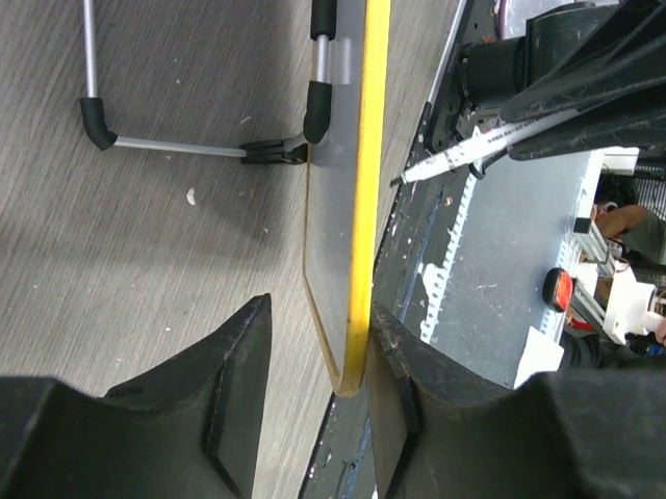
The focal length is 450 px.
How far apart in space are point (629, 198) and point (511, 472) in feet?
13.809

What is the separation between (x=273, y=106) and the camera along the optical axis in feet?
1.027

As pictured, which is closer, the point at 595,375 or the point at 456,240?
the point at 595,375

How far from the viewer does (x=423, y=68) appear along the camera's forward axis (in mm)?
437

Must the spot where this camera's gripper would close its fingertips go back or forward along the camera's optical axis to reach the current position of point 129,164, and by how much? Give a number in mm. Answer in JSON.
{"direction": "forward", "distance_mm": 97}

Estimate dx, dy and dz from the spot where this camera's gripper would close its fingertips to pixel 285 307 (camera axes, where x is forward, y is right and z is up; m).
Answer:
(0.195, -0.030, -0.025)

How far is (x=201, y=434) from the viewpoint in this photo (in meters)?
0.062

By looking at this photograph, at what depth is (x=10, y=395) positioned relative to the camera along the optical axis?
0.032 metres

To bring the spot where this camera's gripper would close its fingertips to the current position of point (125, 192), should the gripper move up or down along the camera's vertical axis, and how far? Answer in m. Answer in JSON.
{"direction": "up", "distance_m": 0.050}

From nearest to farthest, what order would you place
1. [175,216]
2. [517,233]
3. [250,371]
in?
[250,371]
[175,216]
[517,233]

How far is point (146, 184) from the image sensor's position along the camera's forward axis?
0.836ft

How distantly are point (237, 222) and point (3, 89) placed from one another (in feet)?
0.476

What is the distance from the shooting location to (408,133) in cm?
43.2

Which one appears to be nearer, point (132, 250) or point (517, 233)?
point (132, 250)

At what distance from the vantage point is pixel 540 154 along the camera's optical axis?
0.190m

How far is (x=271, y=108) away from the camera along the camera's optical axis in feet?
1.021

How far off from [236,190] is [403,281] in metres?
0.214

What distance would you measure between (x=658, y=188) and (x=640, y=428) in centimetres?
419.9

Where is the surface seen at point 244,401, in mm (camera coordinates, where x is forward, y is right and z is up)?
(93, -19, -32)

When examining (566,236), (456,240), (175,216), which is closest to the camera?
(175,216)

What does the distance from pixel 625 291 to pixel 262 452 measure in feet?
3.043

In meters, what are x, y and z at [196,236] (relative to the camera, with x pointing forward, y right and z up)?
(0.281, -0.086, 0.008)

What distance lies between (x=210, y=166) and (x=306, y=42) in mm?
123

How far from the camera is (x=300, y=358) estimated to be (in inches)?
14.24

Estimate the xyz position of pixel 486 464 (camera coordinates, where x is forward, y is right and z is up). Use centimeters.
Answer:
(4.6, 1.6, -2.2)

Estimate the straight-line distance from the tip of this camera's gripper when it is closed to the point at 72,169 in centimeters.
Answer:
16.0

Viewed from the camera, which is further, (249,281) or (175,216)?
(249,281)
